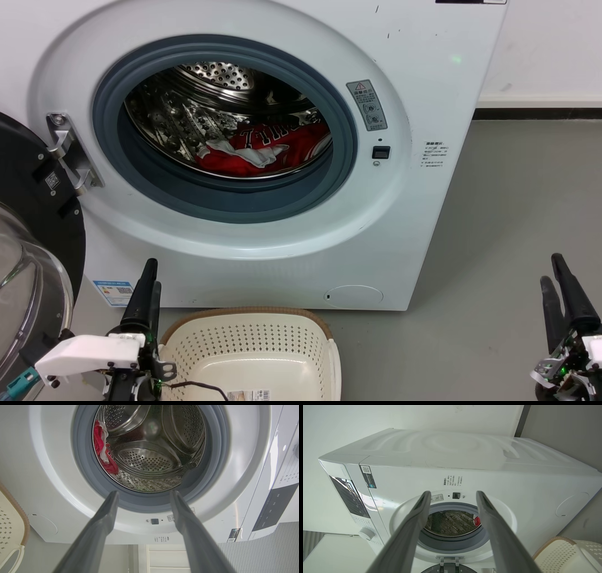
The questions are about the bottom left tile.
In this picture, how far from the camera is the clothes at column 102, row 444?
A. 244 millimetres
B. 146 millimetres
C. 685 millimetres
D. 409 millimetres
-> D
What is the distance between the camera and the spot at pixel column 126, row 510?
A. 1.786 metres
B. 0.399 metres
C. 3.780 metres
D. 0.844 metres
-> B
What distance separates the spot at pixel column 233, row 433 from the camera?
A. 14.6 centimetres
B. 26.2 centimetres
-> B
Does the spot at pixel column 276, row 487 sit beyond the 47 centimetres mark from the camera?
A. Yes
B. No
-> B
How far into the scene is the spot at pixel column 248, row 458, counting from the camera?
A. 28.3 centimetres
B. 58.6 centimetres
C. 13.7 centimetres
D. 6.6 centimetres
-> A
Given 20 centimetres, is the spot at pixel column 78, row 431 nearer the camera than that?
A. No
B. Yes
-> A
